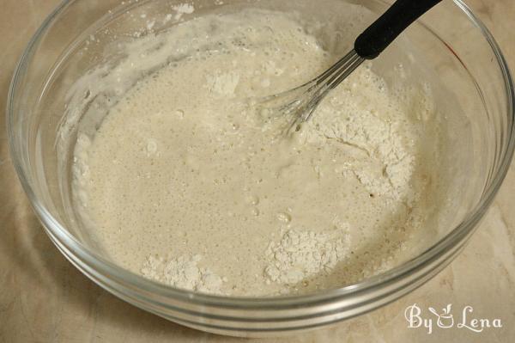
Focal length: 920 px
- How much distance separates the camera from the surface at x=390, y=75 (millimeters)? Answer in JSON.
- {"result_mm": 543}
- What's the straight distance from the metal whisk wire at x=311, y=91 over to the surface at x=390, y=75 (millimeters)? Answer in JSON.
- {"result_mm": 49}
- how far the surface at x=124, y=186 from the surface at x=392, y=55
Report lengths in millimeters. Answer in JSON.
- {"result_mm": 173}
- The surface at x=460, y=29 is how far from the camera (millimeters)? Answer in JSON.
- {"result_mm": 490}
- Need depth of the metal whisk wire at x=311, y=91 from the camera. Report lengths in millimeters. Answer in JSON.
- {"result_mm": 536}
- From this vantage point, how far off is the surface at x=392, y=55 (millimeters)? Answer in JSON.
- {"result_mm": 536}
